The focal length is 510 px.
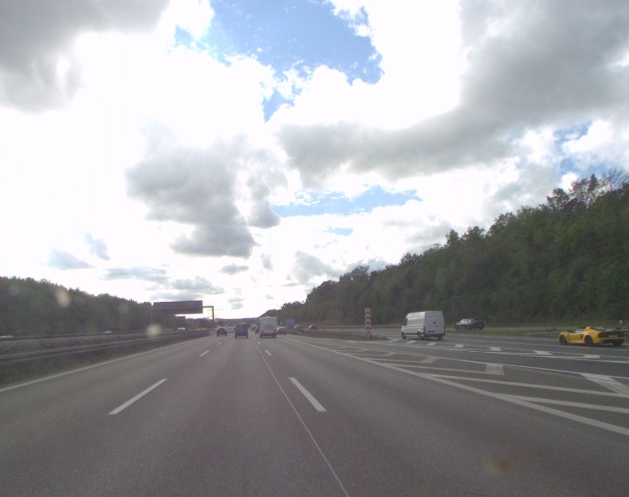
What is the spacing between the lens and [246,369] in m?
17.3

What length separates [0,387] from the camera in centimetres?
1197

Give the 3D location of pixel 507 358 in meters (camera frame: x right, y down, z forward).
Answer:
(7.85, 4.65, 22.39)

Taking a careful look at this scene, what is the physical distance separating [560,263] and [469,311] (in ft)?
53.5

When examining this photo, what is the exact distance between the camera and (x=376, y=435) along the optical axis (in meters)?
6.88

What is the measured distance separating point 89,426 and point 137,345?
2976 centimetres

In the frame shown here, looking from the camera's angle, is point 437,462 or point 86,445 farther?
point 86,445

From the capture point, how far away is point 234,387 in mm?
12005

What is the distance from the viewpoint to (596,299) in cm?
6082

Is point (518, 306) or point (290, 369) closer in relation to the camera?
point (290, 369)

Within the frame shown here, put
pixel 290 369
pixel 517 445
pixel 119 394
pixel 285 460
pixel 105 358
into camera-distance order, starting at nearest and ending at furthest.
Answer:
pixel 285 460, pixel 517 445, pixel 119 394, pixel 290 369, pixel 105 358

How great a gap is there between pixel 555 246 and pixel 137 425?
79.7m

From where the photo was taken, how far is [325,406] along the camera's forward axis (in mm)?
9254

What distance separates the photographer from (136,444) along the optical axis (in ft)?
20.0

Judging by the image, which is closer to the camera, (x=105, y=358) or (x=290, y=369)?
(x=290, y=369)

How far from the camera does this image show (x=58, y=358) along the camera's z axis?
64.6 ft

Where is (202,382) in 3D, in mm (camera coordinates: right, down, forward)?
(-3066, 3568, 13056)

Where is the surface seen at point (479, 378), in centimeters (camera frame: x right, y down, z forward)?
(435, 355, 1431)

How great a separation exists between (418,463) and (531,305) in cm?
7059

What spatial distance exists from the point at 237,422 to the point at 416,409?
10.6 ft

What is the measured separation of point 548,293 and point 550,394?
61714 millimetres

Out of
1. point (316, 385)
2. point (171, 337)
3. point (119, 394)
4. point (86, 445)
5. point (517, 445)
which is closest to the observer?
point (86, 445)

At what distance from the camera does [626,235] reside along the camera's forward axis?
6672 centimetres
